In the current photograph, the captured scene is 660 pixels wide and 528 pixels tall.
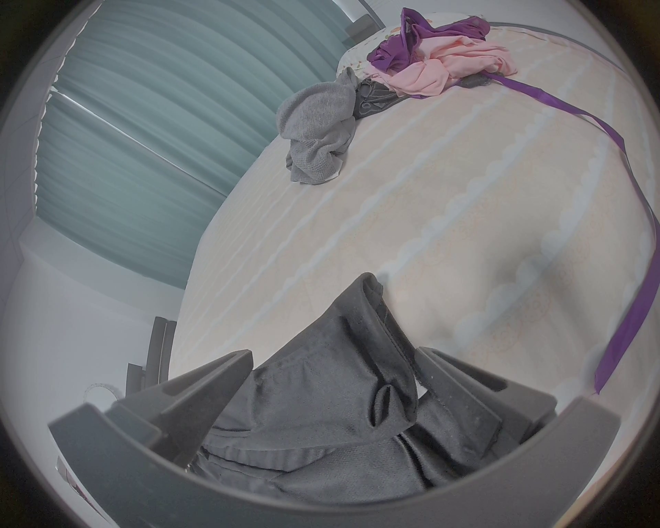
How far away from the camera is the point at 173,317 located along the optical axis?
5.997 feet

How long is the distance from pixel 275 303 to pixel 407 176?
22.5 cm

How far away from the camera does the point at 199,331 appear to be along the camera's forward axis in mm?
442

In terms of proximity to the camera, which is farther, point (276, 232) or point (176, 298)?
point (176, 298)

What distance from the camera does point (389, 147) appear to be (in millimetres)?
210

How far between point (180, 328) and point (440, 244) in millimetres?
1081

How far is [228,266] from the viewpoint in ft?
1.460

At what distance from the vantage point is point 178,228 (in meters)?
1.479

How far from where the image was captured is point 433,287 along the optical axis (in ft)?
0.391

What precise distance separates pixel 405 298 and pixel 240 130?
1561 millimetres

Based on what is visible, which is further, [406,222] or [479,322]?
[406,222]

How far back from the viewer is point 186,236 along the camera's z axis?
5.155ft

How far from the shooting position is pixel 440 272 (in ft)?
0.394

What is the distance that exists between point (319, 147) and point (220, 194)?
1.549 meters

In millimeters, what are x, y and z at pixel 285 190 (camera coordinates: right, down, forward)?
(-97, -163, 373)

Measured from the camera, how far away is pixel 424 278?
12.6 cm

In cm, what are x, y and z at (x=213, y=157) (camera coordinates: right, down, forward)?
(-92.3, -84.6, 113.2)

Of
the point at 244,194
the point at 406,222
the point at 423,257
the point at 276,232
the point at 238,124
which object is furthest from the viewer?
the point at 238,124

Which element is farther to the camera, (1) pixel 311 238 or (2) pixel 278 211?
(2) pixel 278 211

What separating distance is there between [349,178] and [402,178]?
83mm

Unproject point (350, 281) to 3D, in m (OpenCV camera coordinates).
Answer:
(0.020, 0.017, 0.170)

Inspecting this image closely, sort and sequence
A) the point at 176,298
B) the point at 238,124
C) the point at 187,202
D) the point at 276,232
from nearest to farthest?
the point at 276,232 → the point at 238,124 → the point at 187,202 → the point at 176,298

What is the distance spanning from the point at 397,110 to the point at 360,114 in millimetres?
88
